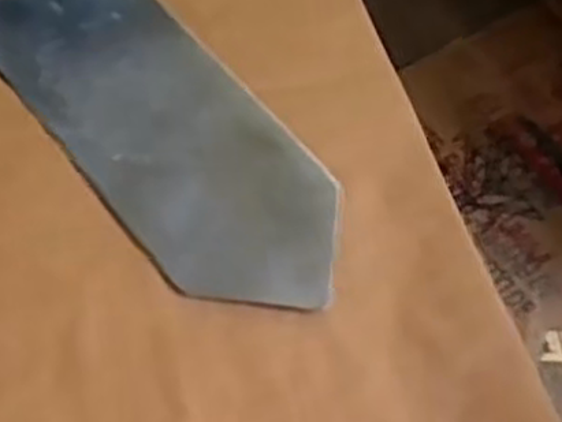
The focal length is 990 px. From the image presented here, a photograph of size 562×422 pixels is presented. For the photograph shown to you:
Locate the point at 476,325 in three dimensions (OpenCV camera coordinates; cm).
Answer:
(8.8, 5.2, 45.6)

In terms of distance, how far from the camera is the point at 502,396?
437 millimetres

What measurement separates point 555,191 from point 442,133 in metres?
0.145

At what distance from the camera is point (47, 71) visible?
0.526m

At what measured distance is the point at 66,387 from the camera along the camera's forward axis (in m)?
0.438

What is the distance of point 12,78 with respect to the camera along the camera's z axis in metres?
0.523

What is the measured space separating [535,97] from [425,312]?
0.768m

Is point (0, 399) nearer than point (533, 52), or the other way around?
point (0, 399)

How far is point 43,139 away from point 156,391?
0.150m

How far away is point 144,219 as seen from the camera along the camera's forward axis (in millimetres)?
477

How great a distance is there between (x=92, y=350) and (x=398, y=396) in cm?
13.8

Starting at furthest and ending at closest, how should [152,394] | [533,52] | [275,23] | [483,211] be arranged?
[533,52], [483,211], [275,23], [152,394]

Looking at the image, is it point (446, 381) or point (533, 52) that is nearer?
point (446, 381)

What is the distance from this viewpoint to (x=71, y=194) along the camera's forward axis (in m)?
0.486

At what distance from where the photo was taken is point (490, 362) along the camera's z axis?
446mm

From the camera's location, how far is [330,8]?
56.6cm

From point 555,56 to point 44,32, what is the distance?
824 millimetres

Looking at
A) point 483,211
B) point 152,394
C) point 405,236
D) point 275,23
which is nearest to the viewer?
point 152,394

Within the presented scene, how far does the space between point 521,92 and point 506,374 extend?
78.6cm

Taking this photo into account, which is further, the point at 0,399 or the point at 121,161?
the point at 121,161

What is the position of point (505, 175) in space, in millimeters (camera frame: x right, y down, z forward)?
(249, -40, 1113)

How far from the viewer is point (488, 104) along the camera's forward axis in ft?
3.832

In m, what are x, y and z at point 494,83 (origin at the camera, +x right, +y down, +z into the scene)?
(0.253, -0.151, 1.183)
